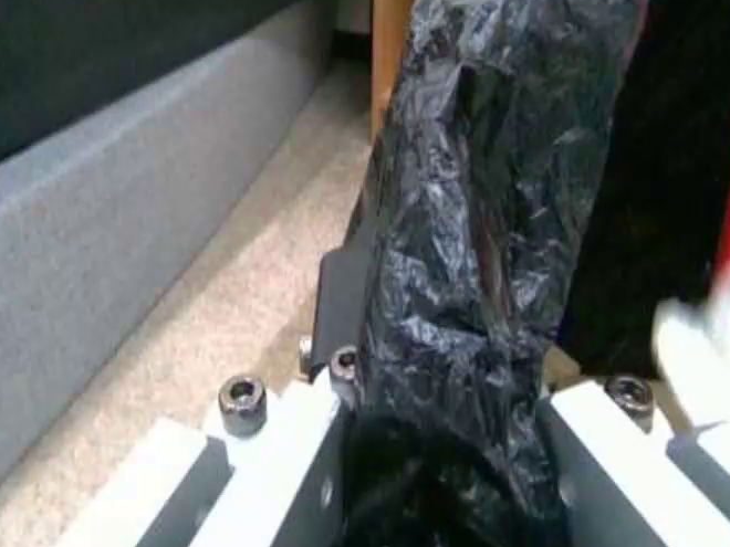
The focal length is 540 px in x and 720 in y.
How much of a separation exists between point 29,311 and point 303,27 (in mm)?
592

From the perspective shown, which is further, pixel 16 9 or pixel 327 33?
pixel 327 33

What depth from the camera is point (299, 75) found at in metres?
0.915

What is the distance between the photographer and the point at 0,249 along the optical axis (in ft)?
1.348

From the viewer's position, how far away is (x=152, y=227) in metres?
0.574

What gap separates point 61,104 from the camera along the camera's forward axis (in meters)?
0.454

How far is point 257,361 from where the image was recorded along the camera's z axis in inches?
22.08

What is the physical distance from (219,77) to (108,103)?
0.171 metres

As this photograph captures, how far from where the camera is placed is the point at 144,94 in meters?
0.540

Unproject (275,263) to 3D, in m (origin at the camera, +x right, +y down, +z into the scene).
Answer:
(-0.112, -0.010, 0.675)

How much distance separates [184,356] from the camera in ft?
1.841

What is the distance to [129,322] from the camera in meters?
0.565

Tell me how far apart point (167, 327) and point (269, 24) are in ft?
1.184

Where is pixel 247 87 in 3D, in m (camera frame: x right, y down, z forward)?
(-0.161, -0.191, 0.723)

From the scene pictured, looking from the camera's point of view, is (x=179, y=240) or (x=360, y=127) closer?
(x=179, y=240)

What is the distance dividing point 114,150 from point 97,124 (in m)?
0.023

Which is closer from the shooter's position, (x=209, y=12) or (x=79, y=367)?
(x=79, y=367)

